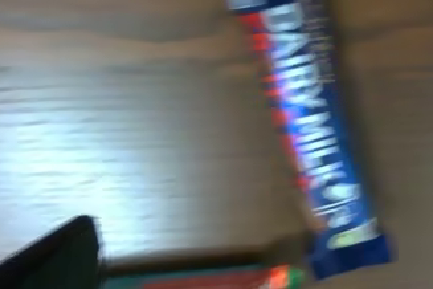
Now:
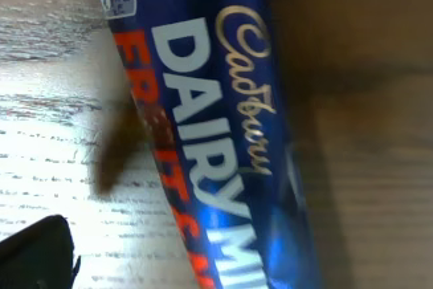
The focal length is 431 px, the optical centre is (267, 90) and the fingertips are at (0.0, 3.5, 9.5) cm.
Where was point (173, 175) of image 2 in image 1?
[271, 89]
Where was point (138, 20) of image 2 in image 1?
[256, 7]
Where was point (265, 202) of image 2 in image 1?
[334, 97]
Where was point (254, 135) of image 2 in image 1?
[323, 62]
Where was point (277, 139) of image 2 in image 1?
[334, 64]
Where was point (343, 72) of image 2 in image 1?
[361, 30]
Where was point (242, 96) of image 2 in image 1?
[314, 41]
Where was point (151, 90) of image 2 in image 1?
[261, 44]
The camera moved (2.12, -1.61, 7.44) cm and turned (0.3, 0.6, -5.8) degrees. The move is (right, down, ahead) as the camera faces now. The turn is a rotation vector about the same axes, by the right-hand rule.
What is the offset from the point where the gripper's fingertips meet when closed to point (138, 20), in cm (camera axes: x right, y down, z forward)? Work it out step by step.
Match in image 1: (256, 7)
Lens distortion: small
Corrected for the turn = (256, 7) rotated by (-0.3, -0.6, 5.8) degrees = (260, 8)
Shift in x = 260 − 138 = 122 px
Pixels from centre = 260 − 267 = -7 px
Depth = (focal length × move right − pixels from centre × move ahead) / shift = (431 × 2.12 − (-7) × 7.44) / 122 = (913.72 − (-52.08)) / 122 = 965.8 / 122 = 7.9 cm
Right of the camera = (x − centre x) × depth / focal length = (138 − 267) × 7.9 / 431 = -2.4 cm
Down from the camera = (y − centre y) × depth / focal length = (20 − 90) × 7.9 / 431 = -1.3 cm
Offset = (right, down, depth) − fingertips = (-2.4, -1.3, 7.9) − (0.0, 3.5, 9.5) = (-2.4, -4.8, -1.6) cm
Between the fingers? no
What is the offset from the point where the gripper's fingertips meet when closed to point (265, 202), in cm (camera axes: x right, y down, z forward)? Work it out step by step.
Match in image 1: (334, 97)
Lens distortion: small
Corrected for the turn = (334, 97) rotated by (-0.3, -0.6, 5.8) degrees = (328, 106)
Shift in y = 106 − 202 = -96 px
Pixels from centre = 106 − 90 = 16 px
Depth = (focal length × move down − pixels from centre × move ahead) / shift = (431 × (-1.61) − 16 × 7.44) / (-96) = (-693.91 − 119.04) / (-96) = -812.95 / (-96) = 8.5 cm
Right of the camera = (x − centre x) × depth / focal length = (265 − 267) × 8.5 / 431 = 0.0 cm
Down from the camera = (y − centre y) × depth / focal length = (202 − 90) × 8.5 / 431 = 2.2 cm
Offset = (right, down, depth) − fingertips = (0.0, 2.2, 8.5) − (0.0, 3.5, 9.5) = (0.0, -1.3, -1.0) cm
Between the fingers? maybe
